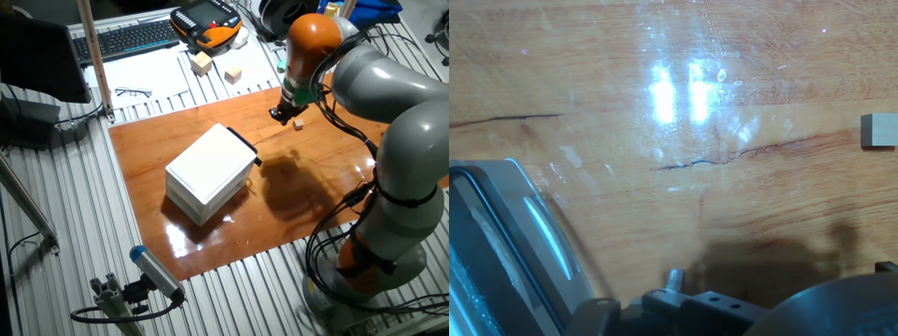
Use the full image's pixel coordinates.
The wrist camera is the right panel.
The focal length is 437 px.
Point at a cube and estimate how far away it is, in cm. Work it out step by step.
Location: (883, 131)
Opposite edges: (884, 113), (884, 146)
Span in the image = 146 - 113 = 33 px
Physical span ≈ 3.0 cm
Depth = focal length × physical span / span in the image = 437 × 3.0 / 33 = 39.7 cm
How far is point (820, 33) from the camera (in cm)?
42.2
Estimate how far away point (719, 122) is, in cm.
42.6
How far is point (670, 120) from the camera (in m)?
0.426
